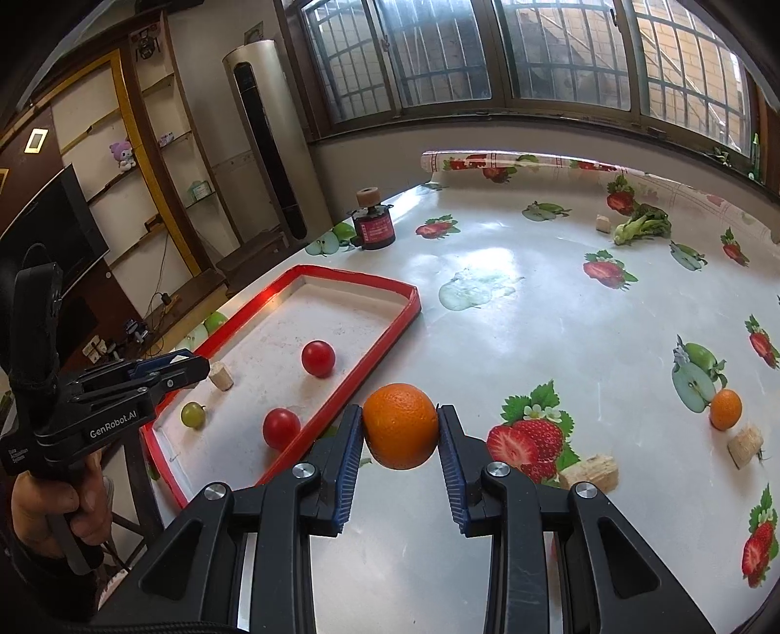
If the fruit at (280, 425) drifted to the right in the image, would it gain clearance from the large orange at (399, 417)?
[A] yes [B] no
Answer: B
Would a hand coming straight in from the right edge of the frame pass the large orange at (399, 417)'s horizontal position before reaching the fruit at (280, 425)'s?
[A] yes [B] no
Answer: A
